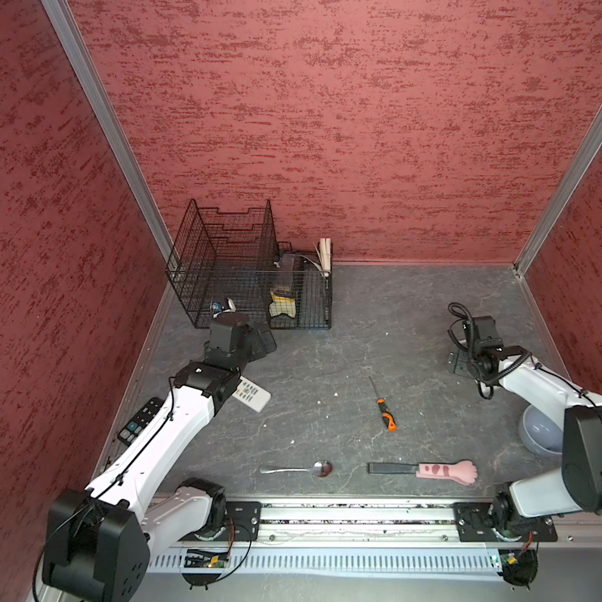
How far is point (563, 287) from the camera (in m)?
1.069
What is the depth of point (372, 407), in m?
0.920
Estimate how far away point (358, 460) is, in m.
0.836
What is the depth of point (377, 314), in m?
1.111
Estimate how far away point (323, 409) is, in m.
0.912
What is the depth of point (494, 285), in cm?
119.5
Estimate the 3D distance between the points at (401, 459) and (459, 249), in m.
0.711
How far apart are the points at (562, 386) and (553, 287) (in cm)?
69.3
